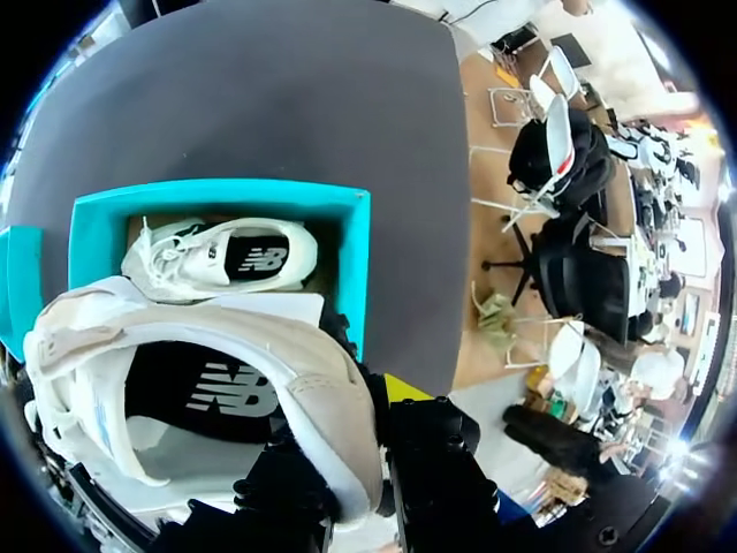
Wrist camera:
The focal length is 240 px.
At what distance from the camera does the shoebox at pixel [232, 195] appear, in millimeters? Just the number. 205
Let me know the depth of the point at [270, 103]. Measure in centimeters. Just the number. 29.1
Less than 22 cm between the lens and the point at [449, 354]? no
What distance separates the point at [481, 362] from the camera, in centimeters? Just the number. 141.0
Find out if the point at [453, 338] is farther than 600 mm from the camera no
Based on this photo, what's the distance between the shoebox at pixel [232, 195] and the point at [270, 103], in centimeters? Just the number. 22.1
